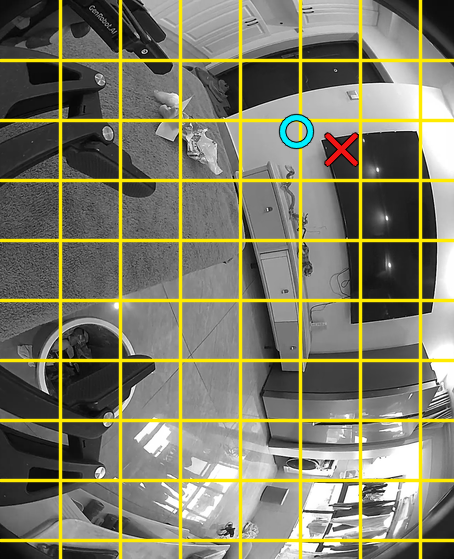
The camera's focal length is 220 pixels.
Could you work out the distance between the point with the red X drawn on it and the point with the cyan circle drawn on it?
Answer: 38.5 centimetres
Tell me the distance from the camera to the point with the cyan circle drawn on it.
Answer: 131.5 centimetres
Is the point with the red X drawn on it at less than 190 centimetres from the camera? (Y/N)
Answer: Y
